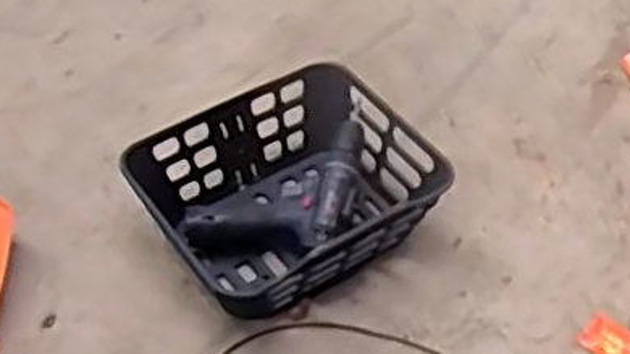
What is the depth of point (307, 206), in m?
1.074
